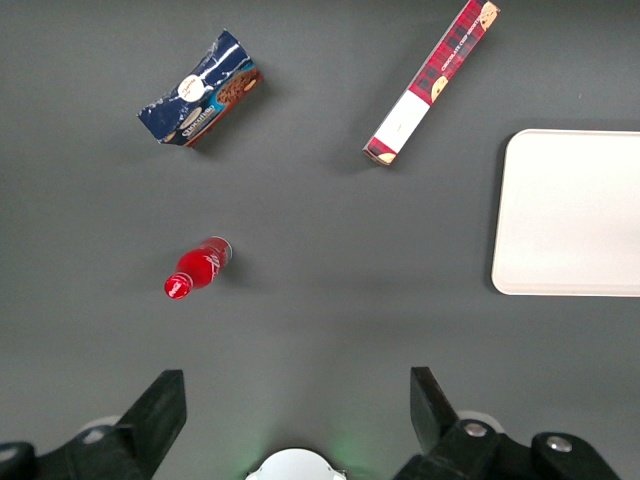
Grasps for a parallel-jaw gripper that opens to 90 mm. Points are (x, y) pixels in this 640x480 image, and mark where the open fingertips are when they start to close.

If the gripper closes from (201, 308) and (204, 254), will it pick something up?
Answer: No

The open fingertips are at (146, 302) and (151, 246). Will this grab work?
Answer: No

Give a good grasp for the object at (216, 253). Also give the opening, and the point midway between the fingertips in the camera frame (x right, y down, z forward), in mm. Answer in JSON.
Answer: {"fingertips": [[174, 253], [188, 307]], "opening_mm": 71, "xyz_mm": [-174, 44, 477]}

